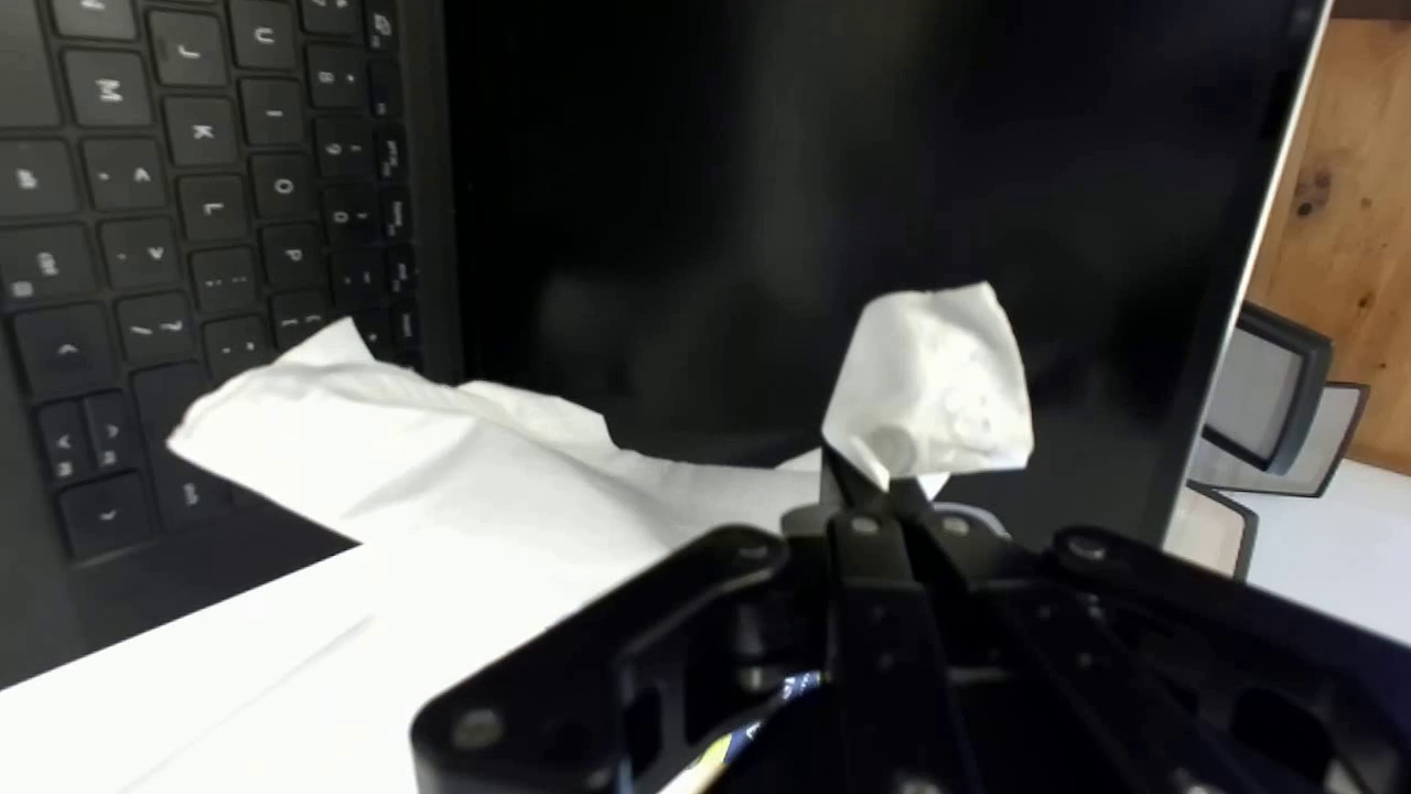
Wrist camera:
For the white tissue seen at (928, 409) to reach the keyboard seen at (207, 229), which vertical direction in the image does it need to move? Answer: Up.
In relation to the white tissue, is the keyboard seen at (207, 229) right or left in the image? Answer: Left.
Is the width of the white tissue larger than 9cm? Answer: No.
